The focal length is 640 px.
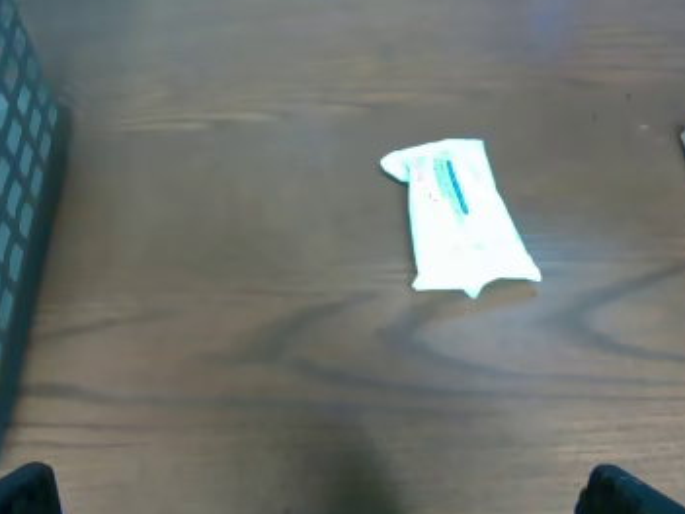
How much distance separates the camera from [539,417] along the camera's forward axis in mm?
391

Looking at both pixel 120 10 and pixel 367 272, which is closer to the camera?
pixel 367 272

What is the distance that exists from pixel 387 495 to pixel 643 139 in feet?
1.109

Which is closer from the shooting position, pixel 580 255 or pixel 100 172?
pixel 580 255

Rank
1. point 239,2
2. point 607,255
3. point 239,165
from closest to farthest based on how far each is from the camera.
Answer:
point 607,255
point 239,165
point 239,2

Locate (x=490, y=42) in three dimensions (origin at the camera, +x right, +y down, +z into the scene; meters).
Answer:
(0.132, -0.192, 0.578)

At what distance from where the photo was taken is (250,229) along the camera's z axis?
0.482 metres

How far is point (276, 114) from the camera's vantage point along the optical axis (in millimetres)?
547

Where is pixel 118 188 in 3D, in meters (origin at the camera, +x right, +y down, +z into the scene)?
(-0.184, -0.056, 0.513)

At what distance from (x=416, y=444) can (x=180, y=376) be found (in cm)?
16.1

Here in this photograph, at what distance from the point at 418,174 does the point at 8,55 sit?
29.6cm

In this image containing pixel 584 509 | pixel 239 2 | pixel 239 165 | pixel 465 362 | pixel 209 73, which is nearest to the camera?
pixel 584 509

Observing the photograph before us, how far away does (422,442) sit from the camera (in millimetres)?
387

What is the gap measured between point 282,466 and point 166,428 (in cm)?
8.0

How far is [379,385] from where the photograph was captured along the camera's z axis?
16.07 inches

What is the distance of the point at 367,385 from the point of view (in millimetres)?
408

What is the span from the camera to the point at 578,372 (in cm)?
40.6

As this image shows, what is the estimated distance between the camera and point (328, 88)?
1.836 ft

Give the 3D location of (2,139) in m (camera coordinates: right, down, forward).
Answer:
(-0.222, -0.077, 0.405)

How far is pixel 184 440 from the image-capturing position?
39.5cm

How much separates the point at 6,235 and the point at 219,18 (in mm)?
328

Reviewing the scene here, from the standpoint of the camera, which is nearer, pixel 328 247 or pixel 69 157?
pixel 328 247

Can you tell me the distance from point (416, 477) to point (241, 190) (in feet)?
0.841
